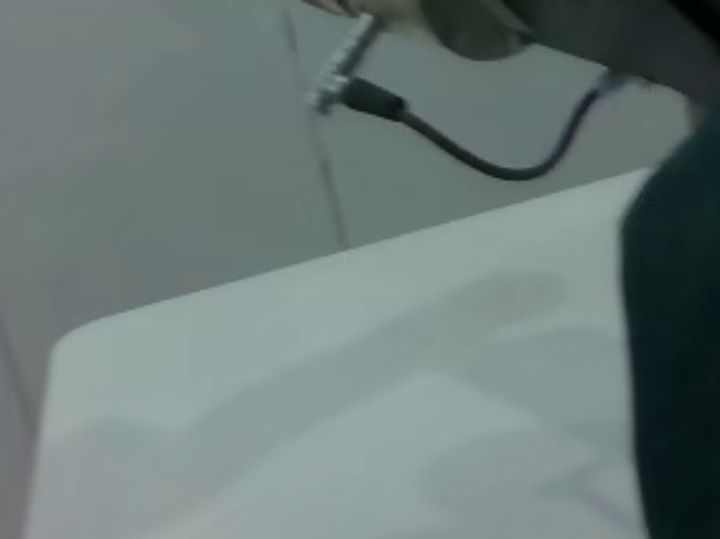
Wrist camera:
1. Is the point at 703,62 further away from the camera than the point at 108,273? Write 1 for yes and 0 for no.
0
2. Depth estimate for the point at 54,34, please. (in centimeters) Digits only.
158
3. In this photo, does the point at 520,303 lie less than 40cm from the point the shot was taken from? Write 1 for yes and 0 for no.
0
4. What's the distance from my viewpoint to the point at 179,174 in centimeters? Digits only.
164
5. How far from the camera would you say the point at 21,369 is in centimeters? Digits only.
169
6. distance camera the point at 8,77
(in centimeters) Digits only.
159
7. How distant is the point at 520,303 from the point at 54,34 in centimeters? Digits only.
100
